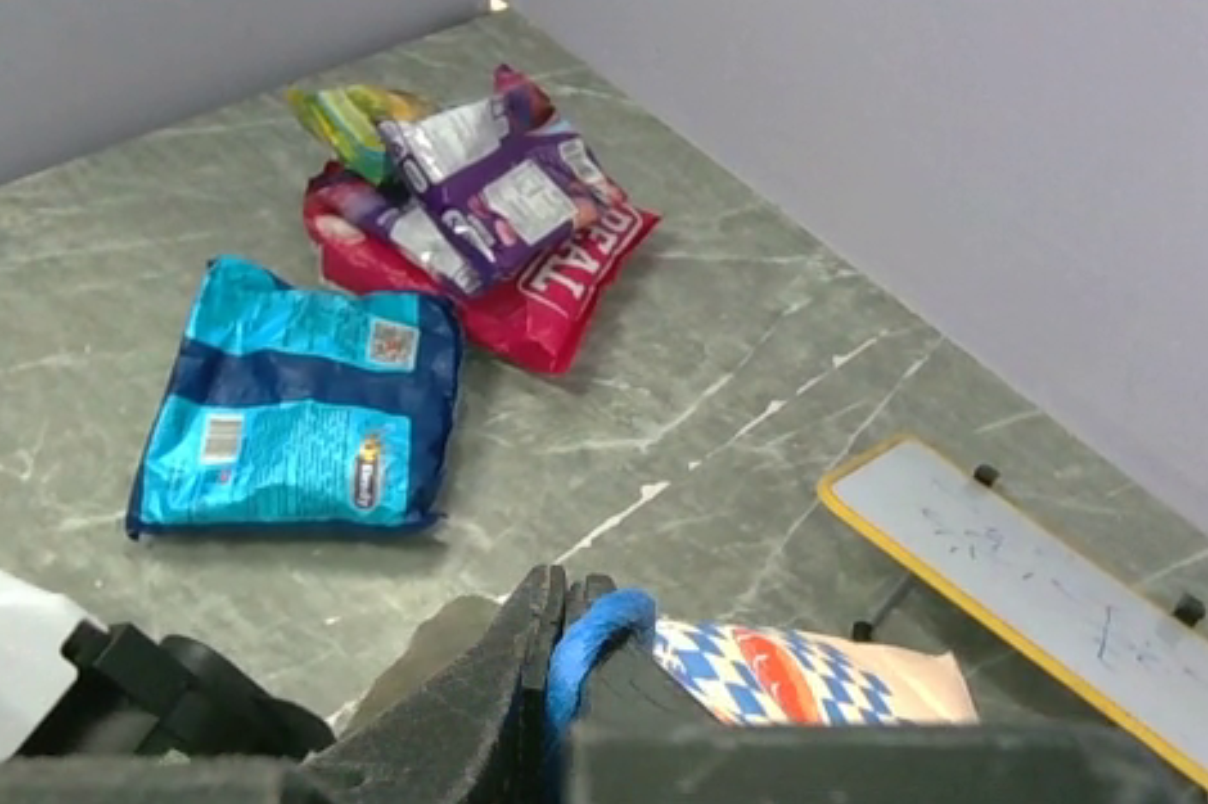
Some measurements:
<question>For someone being photographed and looking back at this camera, is the blue snack packet at 309,399 on their left or right?</question>
<answer>Right</answer>
<question>In a horizontally flipped copy of this photo, is the blue snack packet at 309,399 to the right or left of the red snack packet at 530,319?</question>
<answer>Right</answer>
<question>Suppose another picture is butted against this photo's left edge. Is the board at 1109,643 nearer that shared border than the opposite edge?</question>
<answer>No</answer>
